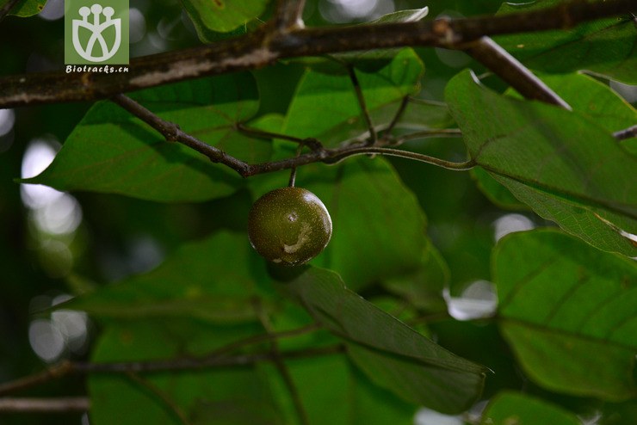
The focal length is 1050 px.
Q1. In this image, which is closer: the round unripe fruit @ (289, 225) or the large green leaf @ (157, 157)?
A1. the round unripe fruit

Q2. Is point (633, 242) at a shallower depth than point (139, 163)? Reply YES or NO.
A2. YES

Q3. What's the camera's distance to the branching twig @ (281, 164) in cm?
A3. 26.3 centimetres

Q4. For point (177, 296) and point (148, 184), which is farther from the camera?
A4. point (177, 296)

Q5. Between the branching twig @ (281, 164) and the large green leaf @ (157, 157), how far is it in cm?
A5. 7.5 centimetres

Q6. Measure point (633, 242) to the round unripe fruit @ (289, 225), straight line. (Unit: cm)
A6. 9.0 centimetres

